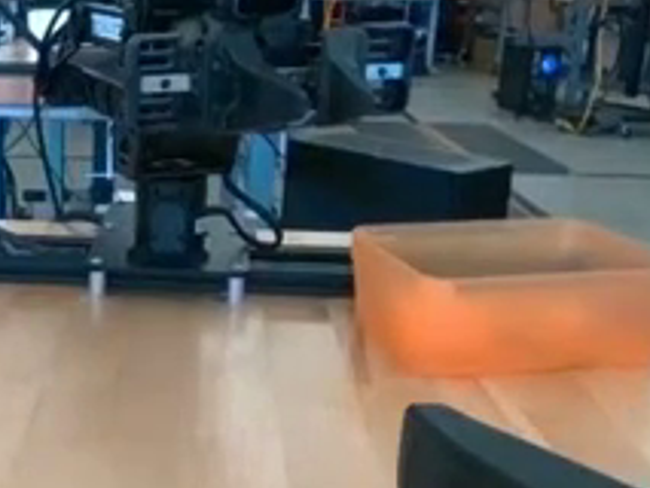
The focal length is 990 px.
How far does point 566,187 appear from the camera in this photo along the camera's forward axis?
14.653 feet

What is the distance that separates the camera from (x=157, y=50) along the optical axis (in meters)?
0.60

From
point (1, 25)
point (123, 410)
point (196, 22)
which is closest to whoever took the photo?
point (123, 410)

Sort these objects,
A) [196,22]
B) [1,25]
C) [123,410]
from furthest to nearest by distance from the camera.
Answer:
1. [1,25]
2. [196,22]
3. [123,410]

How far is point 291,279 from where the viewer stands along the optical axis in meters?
0.79

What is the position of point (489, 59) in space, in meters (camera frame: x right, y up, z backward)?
(0.792, 0.938, -5.491)

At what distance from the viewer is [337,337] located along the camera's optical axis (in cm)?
69.9

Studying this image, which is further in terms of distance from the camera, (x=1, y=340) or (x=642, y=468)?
(x=1, y=340)

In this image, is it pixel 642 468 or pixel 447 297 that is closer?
pixel 642 468

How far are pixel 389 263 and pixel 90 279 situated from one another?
235 mm

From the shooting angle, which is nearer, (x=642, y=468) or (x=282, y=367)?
(x=642, y=468)

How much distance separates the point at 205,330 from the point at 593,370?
249mm

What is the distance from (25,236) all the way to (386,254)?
0.32 meters

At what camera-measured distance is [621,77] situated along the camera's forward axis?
539.6cm

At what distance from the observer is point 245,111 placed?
59.4cm

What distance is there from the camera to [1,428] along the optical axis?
0.52 meters

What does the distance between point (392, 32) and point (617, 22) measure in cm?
490.7

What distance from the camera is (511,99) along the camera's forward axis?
213.52 inches

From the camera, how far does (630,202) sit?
4.34 metres

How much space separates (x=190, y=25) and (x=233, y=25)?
1.15 inches

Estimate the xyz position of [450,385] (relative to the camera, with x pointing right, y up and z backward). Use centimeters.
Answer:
(7.2, -8.8, -64.3)

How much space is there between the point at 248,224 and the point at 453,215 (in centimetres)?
172.2

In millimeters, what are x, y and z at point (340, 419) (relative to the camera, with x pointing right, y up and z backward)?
(6, -100, -578)
